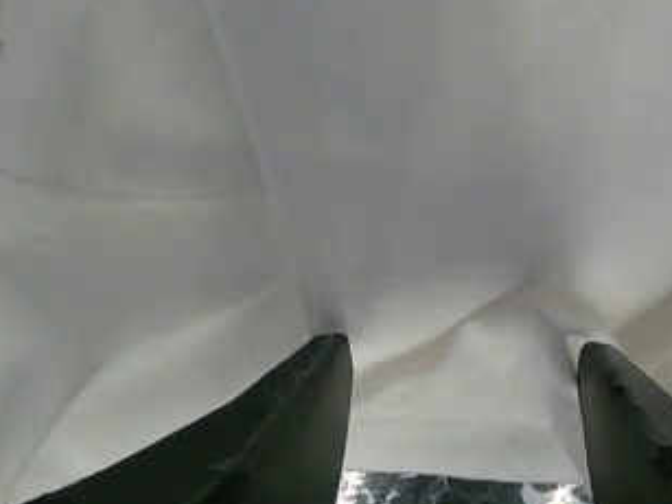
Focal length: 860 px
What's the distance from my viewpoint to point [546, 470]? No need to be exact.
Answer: Around 20 cm.
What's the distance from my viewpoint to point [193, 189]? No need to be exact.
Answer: Around 14 cm.
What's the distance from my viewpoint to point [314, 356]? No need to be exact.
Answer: Around 13 cm.
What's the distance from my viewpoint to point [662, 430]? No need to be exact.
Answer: Around 10 cm.
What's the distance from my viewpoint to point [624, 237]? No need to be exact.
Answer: Around 15 cm.
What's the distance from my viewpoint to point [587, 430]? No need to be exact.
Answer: Around 14 cm.
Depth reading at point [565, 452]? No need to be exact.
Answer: Around 19 cm.
